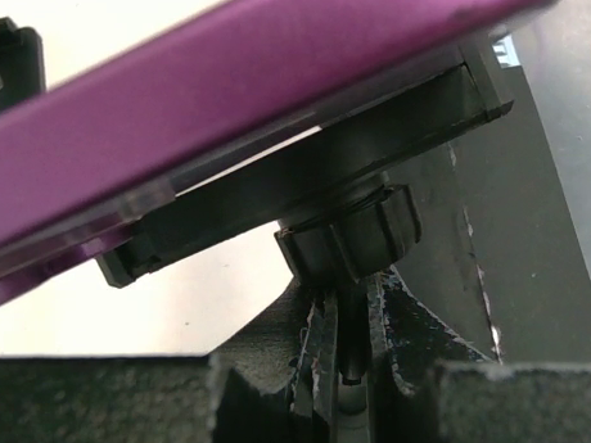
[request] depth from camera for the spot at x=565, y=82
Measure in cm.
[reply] 37.9
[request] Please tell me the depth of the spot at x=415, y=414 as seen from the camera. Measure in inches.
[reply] 1.4
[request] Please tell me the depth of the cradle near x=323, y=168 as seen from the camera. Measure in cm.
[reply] 9.3
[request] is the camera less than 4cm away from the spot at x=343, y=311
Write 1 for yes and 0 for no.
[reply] 0
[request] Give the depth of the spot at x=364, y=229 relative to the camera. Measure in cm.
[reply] 10.1
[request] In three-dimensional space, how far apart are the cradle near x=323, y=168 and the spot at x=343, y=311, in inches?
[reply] 1.1
